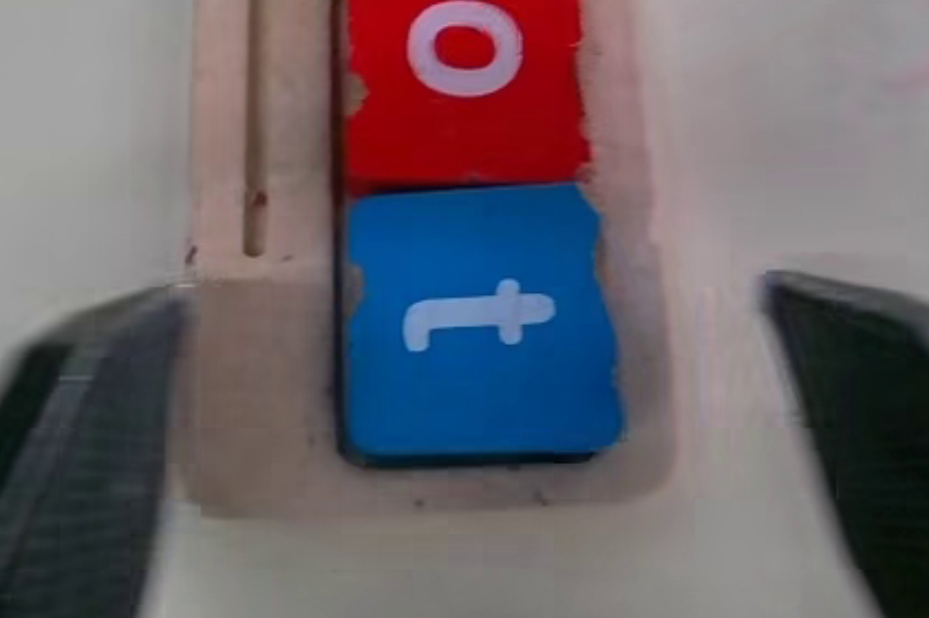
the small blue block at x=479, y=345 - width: 3.0 cm
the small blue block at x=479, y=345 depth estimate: 9.9 cm
